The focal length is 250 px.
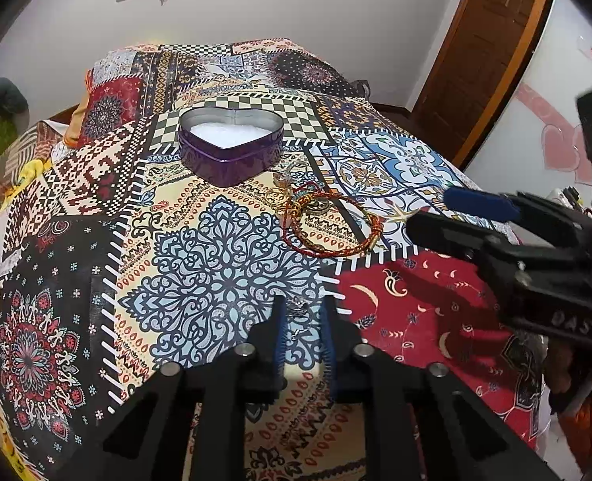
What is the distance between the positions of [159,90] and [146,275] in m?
0.53

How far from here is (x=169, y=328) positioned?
4.70 inches

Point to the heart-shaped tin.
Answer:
[231, 145]

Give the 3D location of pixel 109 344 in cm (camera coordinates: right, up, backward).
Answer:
(-11.0, -6.1, -10.3)

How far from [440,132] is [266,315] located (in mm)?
2058

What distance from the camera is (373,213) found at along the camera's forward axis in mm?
187

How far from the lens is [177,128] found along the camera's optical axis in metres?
0.23

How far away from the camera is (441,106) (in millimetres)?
1484

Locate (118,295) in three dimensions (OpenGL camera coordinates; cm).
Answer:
(-11.1, -3.4, -12.0)

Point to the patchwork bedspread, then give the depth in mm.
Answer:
(209, 264), 140 mm

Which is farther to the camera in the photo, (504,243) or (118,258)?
(118,258)

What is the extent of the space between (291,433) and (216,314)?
0.07 m

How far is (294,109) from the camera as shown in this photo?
0.29 meters

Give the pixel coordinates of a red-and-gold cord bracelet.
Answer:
[332,228]

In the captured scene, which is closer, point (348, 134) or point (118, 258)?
point (118, 258)

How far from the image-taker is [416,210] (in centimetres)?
19.3

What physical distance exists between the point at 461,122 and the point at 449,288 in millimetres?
1900

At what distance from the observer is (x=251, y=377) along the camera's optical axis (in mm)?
71

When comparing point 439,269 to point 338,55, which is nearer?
point 439,269

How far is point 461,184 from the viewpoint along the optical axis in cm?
27.4
